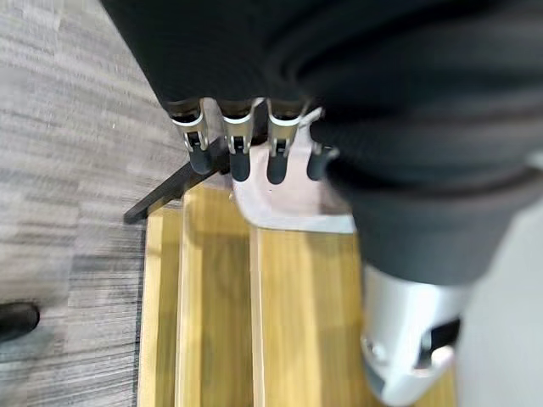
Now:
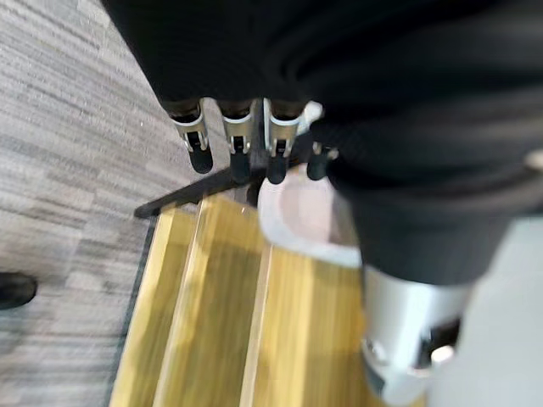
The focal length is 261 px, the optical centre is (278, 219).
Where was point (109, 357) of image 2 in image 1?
[128, 365]
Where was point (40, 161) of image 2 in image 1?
[15, 184]
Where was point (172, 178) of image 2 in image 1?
[156, 176]
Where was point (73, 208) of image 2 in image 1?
[59, 225]
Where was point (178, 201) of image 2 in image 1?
[163, 198]
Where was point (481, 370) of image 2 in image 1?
[501, 317]
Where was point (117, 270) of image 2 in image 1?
[117, 280]
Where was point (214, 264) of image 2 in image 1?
[209, 256]
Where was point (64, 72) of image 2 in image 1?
[20, 87]
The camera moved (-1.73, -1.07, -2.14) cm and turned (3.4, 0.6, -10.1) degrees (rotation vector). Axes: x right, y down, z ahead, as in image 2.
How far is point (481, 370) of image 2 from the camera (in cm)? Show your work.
Same point in image 1: (501, 317)
Lens distortion: small
With the camera's turn undone = (501, 317) rotated by (-3.4, -0.6, 10.1) degrees = (480, 373)
Disparity in y = 373 - 370 = 3 px, too small to triangulate
Estimated depth ≈ 29.9 cm
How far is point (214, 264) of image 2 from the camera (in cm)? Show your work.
Same point in image 1: (209, 256)
Lens distortion: small
With the camera's turn undone = (209, 256) rotated by (-3.4, -0.6, 10.1) degrees = (199, 259)
Disparity in x = 199 - 214 = -15 px
Pixels from centre = 199 - 278 = -79 px
Depth = (focal length · move right - pixels from centre · move ahead) / disparity = (261 · (-1.73) - (-79) · (-2.14)) / (-15) = (-451.53 - 169.06) / (-15) = -620.59 / (-15) = 41.4 cm
